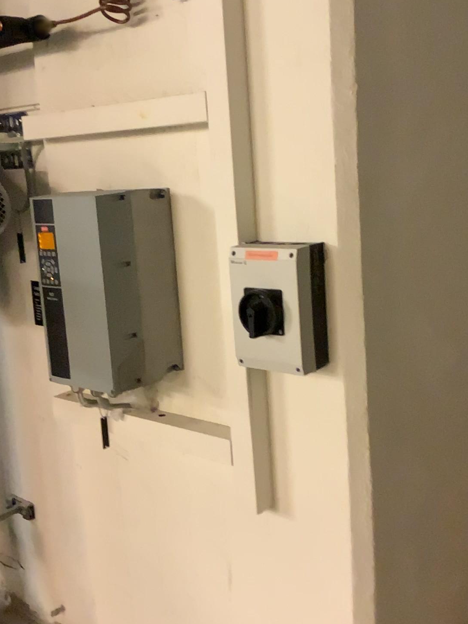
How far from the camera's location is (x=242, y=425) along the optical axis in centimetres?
150

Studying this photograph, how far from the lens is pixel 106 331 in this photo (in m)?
1.44

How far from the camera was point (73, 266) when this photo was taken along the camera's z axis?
144 centimetres

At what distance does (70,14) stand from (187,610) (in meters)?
1.47

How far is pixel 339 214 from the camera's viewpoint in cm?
123

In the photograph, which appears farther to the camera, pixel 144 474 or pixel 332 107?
pixel 144 474

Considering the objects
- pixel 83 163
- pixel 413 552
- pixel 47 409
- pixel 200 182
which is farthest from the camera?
pixel 47 409

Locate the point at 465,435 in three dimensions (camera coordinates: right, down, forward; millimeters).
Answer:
(577, 307, 1712)

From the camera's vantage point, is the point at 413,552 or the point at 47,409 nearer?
the point at 413,552

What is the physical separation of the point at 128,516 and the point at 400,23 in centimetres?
135

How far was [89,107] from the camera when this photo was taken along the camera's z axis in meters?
1.59

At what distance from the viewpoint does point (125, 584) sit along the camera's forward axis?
190 cm

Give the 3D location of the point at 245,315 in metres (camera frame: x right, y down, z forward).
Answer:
(0.02, 0.01, 1.31)

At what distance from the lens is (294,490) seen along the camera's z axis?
1445mm

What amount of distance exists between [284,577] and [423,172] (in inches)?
36.1

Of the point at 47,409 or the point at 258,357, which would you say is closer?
the point at 258,357

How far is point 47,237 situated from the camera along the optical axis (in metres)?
1.97

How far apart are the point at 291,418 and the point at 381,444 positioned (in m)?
0.19

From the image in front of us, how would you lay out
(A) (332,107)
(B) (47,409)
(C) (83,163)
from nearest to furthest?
(A) (332,107) → (C) (83,163) → (B) (47,409)

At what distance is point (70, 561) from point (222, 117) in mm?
1492

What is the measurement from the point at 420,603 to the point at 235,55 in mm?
1254

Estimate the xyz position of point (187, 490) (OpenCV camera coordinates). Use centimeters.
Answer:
(-11, 42, 165)

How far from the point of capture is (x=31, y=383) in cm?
210
